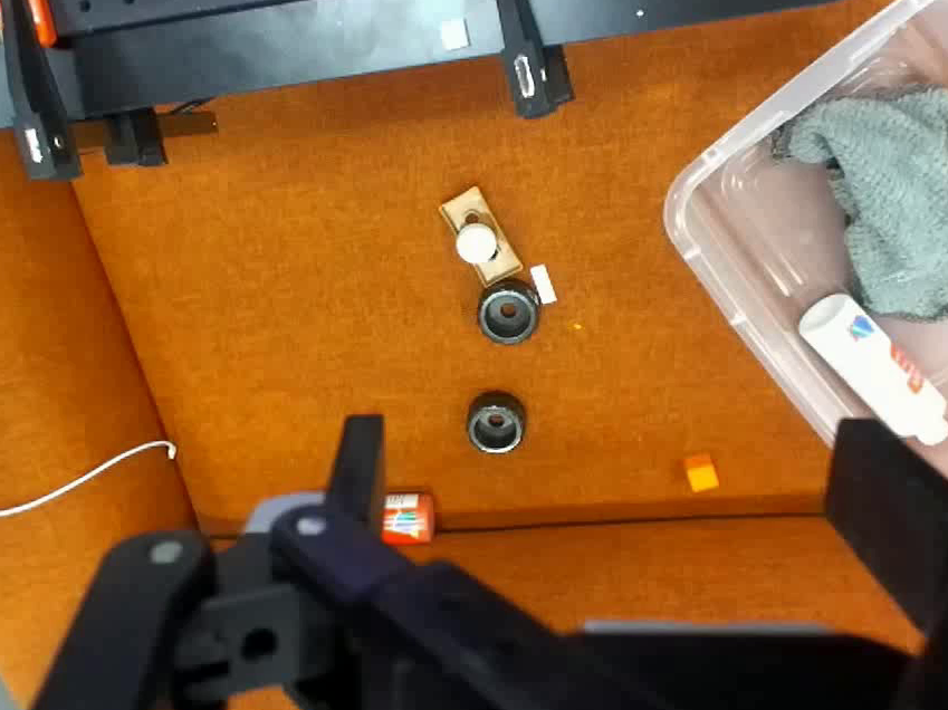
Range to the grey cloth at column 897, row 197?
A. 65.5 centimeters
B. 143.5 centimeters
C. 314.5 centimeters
A. 65.5 centimeters
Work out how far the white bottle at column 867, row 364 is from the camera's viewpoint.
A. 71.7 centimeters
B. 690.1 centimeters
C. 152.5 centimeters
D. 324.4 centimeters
A. 71.7 centimeters
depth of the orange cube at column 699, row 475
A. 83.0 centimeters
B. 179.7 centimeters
A. 83.0 centimeters
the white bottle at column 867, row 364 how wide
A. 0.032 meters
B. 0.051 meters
B. 0.051 meters
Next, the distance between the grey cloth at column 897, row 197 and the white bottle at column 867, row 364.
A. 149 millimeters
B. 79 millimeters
A. 149 millimeters
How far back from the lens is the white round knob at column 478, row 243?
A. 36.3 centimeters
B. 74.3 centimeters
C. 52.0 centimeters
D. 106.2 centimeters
B. 74.3 centimeters
